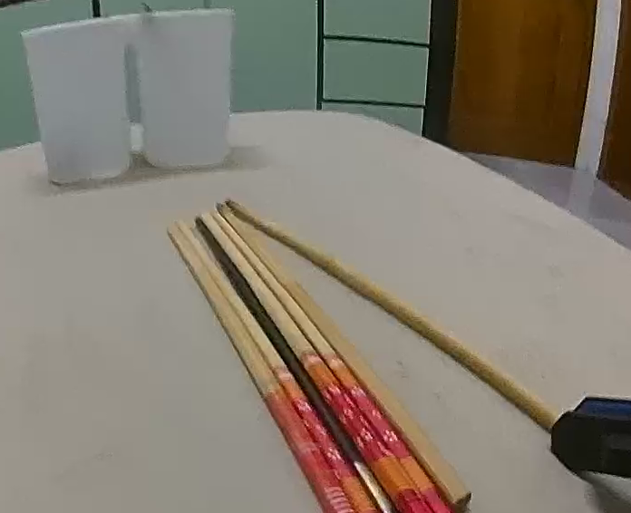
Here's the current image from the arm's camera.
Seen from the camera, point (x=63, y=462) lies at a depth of 5.9 inches.
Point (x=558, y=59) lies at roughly 96.1 inches from the camera.
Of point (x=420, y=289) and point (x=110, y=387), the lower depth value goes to point (x=110, y=387).
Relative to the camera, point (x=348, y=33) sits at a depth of 71.8 inches.
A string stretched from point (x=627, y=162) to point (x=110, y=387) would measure 115.2 inches.
